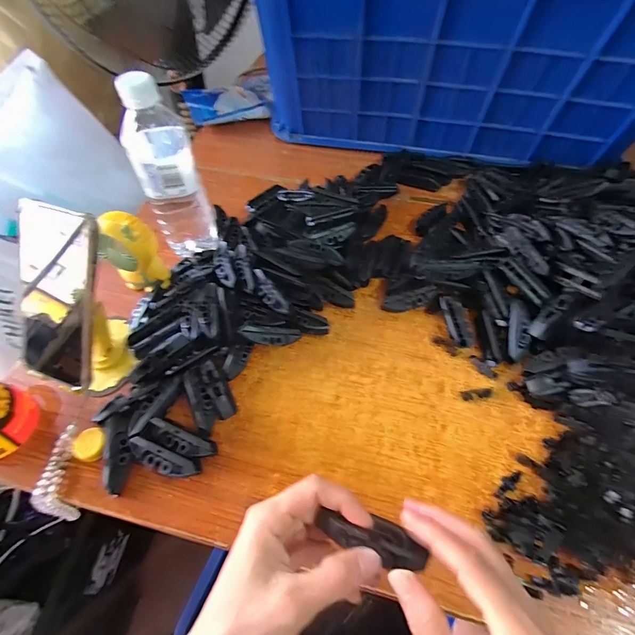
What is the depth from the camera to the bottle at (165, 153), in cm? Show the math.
Edge pixels: (125, 72), (204, 251)
Actual span across the view ≈ 22.8 cm
Span in the image = √((204 - 125)² + (251 - 72)²) = 196 px
Focal length ≈ 360 px
Distance from the camera = focal length · actual span / span in the image = 360 · 22.8 / 196 = 41.9 cm
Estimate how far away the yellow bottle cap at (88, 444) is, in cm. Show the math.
Edge pixels: (90, 427), (90, 462)
Actual span across the view ≈ 3.4 cm
Span in the image = 462 - 427 = 35 px
Distance from the camera = focal length · actual span / span in the image = 360 · 3.4 / 35 = 35.0 cm
